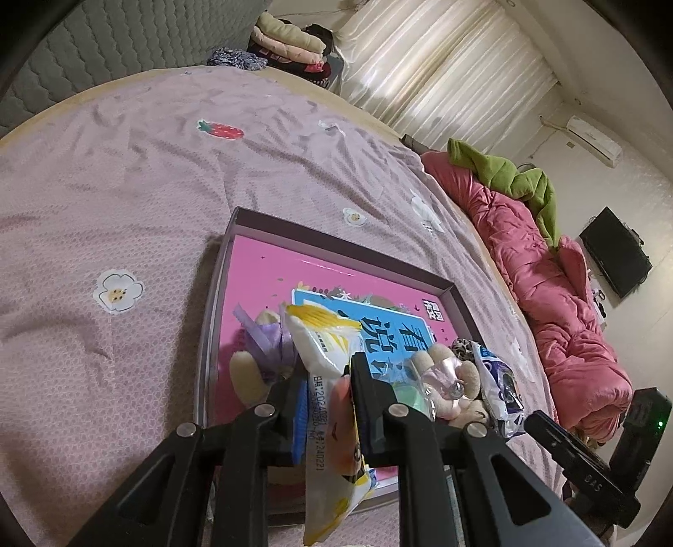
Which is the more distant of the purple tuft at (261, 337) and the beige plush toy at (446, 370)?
the beige plush toy
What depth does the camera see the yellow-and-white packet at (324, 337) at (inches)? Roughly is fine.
5 in
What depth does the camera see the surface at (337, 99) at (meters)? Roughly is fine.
1.09 m
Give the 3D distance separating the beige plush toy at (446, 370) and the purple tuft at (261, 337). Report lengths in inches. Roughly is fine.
7 in
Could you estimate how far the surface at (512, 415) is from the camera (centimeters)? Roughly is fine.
17 cm
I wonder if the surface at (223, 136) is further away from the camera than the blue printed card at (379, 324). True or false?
true
